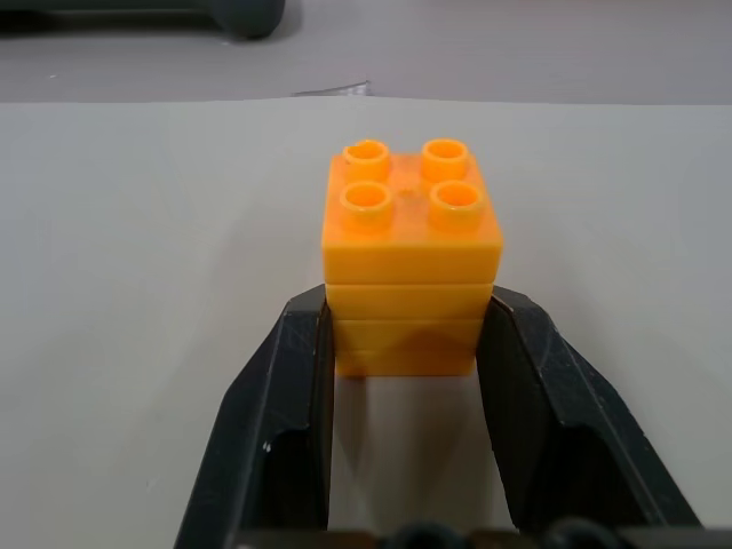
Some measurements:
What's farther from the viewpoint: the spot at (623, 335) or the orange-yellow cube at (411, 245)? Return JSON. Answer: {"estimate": "spot at (623, 335)"}
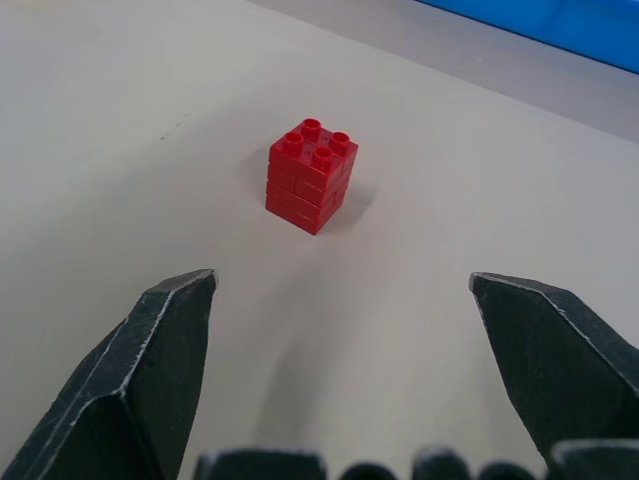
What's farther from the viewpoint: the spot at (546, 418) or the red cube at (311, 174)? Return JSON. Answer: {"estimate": "red cube at (311, 174)"}
